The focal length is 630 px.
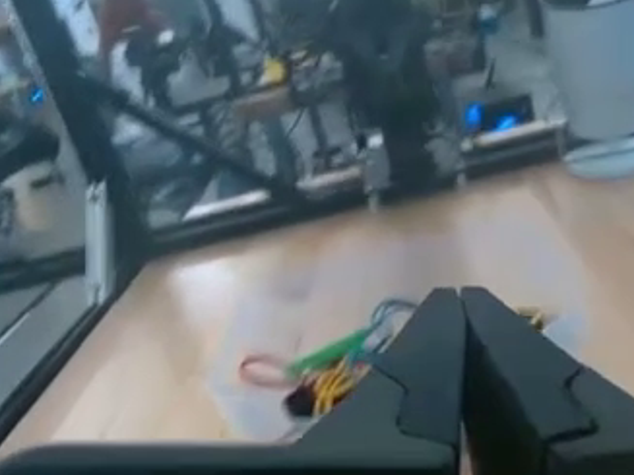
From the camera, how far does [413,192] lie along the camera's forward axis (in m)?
0.762

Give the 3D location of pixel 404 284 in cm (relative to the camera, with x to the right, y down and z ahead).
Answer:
(7.9, 4.1, 55.6)

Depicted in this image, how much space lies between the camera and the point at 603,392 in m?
0.067

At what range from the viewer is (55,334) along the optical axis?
675 mm

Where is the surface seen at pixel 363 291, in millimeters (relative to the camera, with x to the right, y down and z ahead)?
(43, 49, 568)

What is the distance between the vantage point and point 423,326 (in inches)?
3.51

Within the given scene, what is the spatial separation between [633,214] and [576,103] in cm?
15.2

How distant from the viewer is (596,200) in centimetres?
60.5

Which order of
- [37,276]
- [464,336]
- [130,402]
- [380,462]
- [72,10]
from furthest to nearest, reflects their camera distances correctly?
[37,276] → [72,10] → [130,402] → [464,336] → [380,462]

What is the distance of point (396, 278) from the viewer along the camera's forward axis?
57.3 cm

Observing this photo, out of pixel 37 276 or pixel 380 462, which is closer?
pixel 380 462

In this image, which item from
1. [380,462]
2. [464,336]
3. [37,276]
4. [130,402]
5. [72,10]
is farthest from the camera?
[37,276]

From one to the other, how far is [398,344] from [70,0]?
0.793 metres

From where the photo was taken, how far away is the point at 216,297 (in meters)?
0.655

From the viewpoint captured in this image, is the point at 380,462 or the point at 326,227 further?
the point at 326,227

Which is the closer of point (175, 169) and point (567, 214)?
point (567, 214)

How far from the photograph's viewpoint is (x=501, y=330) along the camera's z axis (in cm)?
8.7

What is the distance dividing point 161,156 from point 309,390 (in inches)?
20.26

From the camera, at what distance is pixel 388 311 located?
42.8 cm

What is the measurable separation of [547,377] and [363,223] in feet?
2.184

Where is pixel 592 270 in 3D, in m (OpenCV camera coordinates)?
(0.219, 0.026, 0.478)

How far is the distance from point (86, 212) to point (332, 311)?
1.260 ft

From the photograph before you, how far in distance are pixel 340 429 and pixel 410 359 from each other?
0.019 metres
